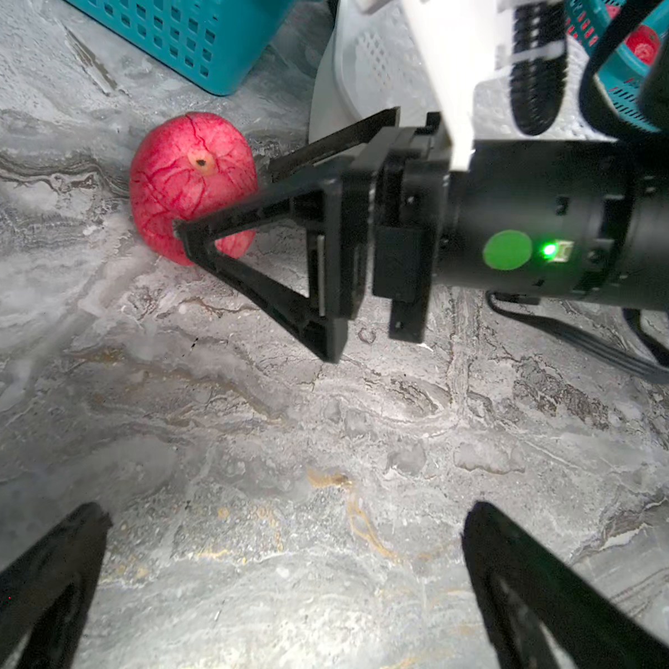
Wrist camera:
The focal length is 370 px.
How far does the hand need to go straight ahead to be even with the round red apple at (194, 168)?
Ignoring sideways offset, the round red apple at (194, 168) is ahead of the fingertips along the tool axis by 128 mm.

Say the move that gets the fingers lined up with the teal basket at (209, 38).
For a straight-on approach to the teal basket at (209, 38), shift the end effector 48 mm to the left and 127 mm up.

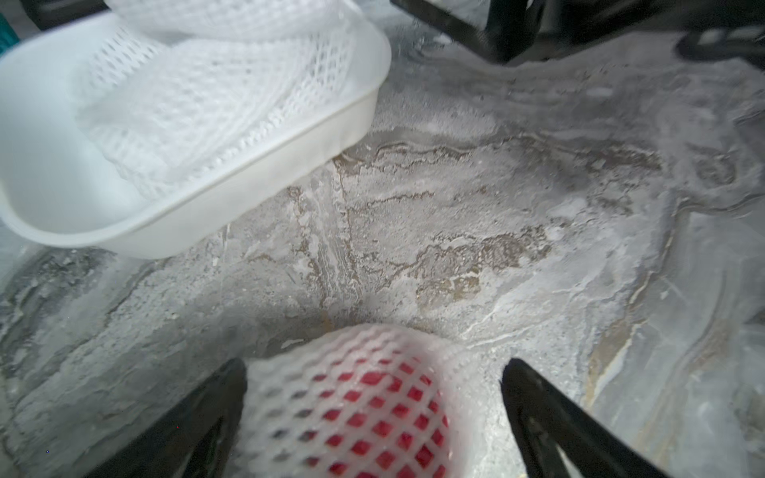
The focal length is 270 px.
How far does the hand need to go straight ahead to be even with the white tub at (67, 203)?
Ignoring sideways offset, the white tub at (67, 203) is ahead of the fingertips along the tool axis by 92 mm.

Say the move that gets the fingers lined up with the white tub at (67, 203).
For a straight-on approach to the white tub at (67, 203), shift the end effector 192 mm to the left and 25 mm up.

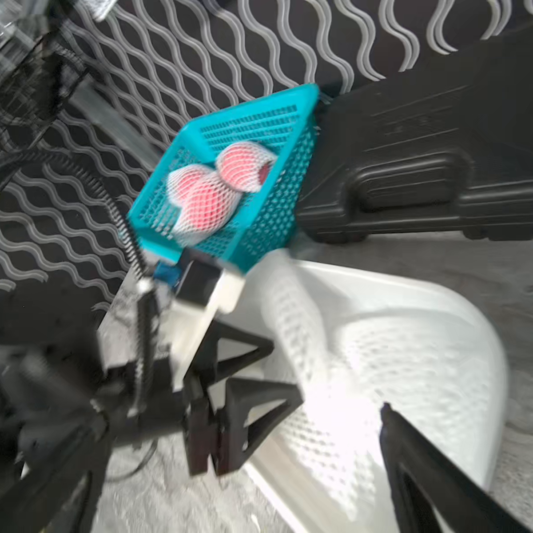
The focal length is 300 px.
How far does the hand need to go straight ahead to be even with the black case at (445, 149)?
Ignoring sideways offset, the black case at (445, 149) is ahead of the fingertips along the tool axis by 209 mm.

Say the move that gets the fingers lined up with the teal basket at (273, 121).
For a straight-on approach to the teal basket at (273, 121), shift the end effector 35 mm to the right and 63 mm up.

